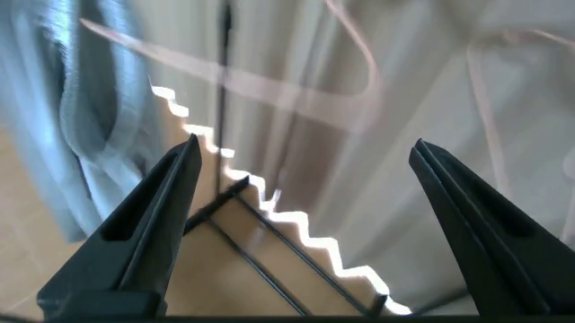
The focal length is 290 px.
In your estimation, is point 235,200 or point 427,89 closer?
point 427,89

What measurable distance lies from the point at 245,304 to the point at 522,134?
3.077 feet

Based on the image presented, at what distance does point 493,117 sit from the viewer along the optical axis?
555 millimetres

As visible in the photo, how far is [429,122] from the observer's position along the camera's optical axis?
64.4 centimetres

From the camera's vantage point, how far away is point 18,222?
107.3cm

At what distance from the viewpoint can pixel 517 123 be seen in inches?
21.18

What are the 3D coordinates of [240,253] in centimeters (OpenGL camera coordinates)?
(-17.6, -35.3, -112.4)

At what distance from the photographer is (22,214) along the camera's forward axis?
3.581 ft

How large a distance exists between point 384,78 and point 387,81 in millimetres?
10

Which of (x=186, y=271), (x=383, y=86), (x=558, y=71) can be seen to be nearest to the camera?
(x=558, y=71)

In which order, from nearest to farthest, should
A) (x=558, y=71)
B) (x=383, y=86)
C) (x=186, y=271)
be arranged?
1. (x=558, y=71)
2. (x=383, y=86)
3. (x=186, y=271)

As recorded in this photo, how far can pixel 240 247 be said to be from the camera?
1.139 m

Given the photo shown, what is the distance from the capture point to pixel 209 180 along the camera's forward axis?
1296mm

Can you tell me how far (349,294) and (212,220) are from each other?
60.2cm

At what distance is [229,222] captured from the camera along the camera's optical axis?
1197 millimetres

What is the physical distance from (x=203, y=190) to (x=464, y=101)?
1023mm

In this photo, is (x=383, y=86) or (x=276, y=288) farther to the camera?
(x=276, y=288)

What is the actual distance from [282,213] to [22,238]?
965 millimetres

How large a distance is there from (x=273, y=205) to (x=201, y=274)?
400 mm

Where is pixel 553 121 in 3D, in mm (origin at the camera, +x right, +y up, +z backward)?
(470, 71, -505)

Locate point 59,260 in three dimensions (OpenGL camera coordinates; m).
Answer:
(-0.800, -0.349, -1.017)

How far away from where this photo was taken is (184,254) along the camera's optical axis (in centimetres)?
109.2

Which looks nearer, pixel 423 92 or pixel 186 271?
pixel 423 92
